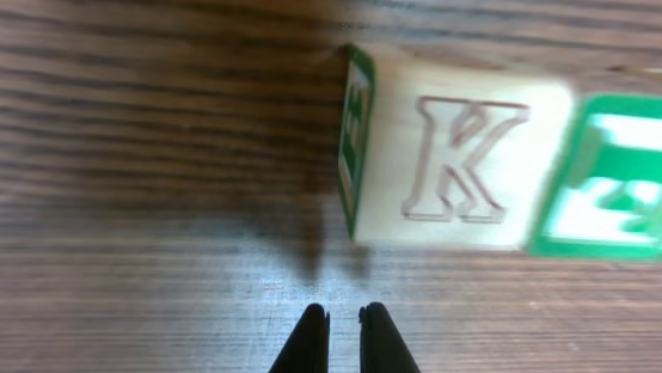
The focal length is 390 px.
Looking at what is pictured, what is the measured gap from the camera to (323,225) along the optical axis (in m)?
0.097

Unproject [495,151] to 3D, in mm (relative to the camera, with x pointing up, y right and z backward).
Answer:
(5, 25, -57)

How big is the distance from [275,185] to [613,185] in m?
0.066

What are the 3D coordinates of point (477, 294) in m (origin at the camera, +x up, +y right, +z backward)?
(-0.031, 0.042, -0.111)

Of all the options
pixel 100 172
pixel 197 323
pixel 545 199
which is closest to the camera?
pixel 545 199

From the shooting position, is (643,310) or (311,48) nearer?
(311,48)

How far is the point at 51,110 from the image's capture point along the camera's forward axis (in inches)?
3.13

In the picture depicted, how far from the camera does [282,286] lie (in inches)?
4.11

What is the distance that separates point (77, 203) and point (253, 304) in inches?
1.95

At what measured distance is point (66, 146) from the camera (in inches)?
3.27

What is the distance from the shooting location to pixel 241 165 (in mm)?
88

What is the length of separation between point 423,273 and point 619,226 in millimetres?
50

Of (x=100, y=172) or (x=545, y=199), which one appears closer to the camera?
(x=545, y=199)

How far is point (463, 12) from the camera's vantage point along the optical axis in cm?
7.7

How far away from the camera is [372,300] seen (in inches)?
4.29

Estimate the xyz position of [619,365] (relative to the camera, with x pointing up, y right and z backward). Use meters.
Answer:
(-0.062, 0.101, -0.132)

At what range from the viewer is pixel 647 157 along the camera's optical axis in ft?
0.197

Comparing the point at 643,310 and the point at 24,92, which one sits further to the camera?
the point at 643,310

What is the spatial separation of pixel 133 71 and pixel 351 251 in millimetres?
64

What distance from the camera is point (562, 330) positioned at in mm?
121

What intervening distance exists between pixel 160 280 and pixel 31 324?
0.038 meters

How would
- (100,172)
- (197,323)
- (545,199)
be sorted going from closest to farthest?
(545,199)
(100,172)
(197,323)

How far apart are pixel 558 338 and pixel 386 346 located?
0.084 metres
